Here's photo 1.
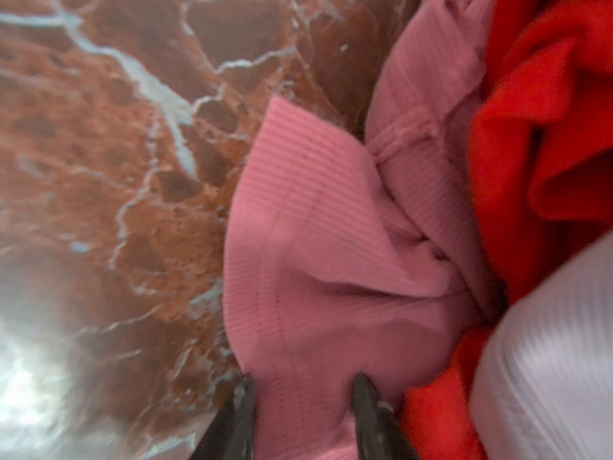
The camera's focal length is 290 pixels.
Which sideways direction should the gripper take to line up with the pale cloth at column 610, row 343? right
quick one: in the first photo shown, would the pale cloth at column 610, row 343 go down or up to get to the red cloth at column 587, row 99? up
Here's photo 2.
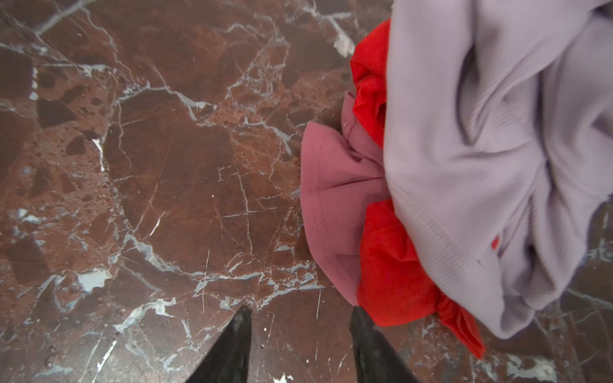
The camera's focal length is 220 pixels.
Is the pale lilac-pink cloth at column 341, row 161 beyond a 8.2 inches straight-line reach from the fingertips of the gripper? no
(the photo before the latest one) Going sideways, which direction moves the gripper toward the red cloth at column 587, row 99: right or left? right
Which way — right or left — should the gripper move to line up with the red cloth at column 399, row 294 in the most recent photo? right
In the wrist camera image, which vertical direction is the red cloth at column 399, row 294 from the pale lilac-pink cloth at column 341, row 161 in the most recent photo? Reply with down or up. down
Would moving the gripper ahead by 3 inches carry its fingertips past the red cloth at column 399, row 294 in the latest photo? yes
